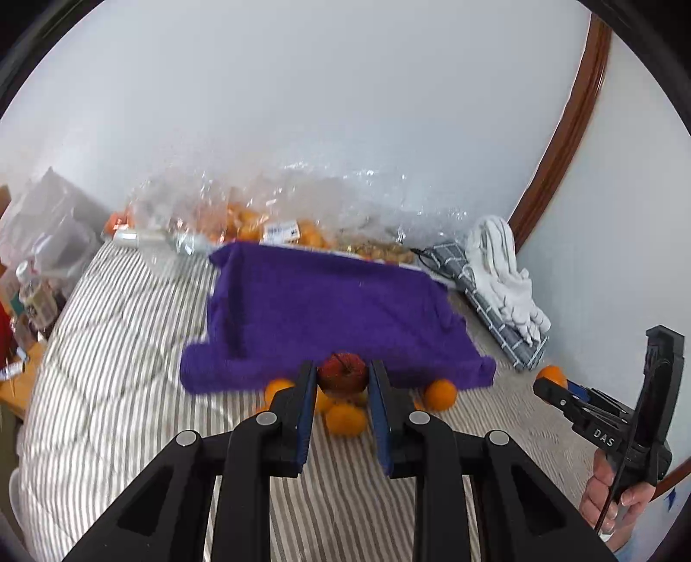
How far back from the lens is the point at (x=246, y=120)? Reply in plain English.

Depth: 355 millimetres.

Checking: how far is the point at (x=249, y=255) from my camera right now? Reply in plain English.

I'd say 355 millimetres.

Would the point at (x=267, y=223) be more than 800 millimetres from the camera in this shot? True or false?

false

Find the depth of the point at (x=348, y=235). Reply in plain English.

465 millimetres or so.

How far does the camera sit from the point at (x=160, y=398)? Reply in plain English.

Roughly 196 millimetres from the viewpoint.

